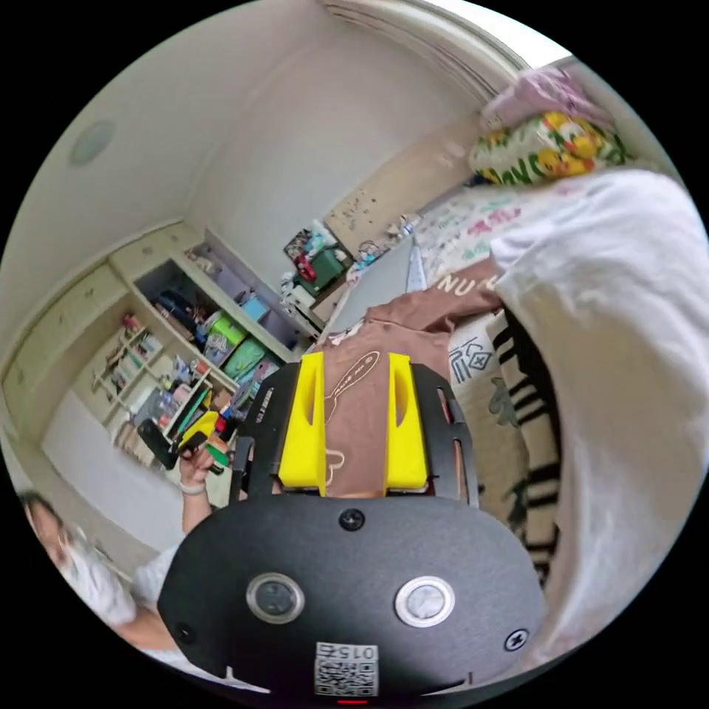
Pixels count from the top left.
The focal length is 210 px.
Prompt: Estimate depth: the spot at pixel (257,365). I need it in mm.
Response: 2387 millimeters

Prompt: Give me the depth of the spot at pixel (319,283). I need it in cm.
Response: 210.4 centimeters

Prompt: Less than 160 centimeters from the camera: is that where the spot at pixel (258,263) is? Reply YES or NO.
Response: NO

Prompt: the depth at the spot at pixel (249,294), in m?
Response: 2.655 meters

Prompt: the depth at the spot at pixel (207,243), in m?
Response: 2.200 meters

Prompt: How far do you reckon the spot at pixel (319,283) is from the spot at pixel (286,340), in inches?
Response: 46.0 inches

